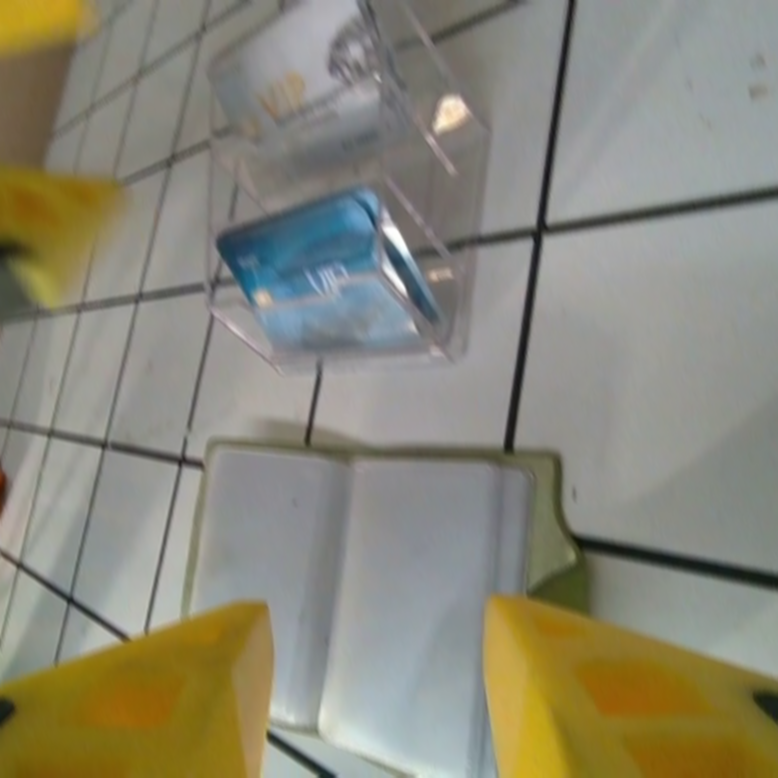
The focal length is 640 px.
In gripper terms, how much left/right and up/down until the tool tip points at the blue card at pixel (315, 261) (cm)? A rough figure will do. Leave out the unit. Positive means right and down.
-2, -1
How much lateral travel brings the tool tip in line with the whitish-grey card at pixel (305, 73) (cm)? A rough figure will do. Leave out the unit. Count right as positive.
-2
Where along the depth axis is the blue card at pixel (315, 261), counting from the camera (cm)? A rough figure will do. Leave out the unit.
24
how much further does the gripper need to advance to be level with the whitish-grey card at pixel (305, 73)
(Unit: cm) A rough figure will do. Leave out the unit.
20
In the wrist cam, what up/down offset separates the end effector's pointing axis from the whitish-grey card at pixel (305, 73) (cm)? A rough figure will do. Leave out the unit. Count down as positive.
-7
